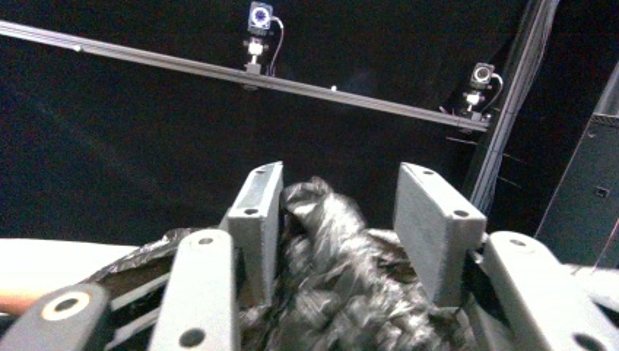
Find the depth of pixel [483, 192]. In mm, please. 1405 mm
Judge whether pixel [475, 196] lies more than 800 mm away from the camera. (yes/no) yes
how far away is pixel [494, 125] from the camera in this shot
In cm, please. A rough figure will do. 134 cm
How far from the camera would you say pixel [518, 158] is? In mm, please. 1301 mm
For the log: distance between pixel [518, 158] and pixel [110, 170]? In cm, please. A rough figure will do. 164 cm
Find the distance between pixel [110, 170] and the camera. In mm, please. 1219 mm
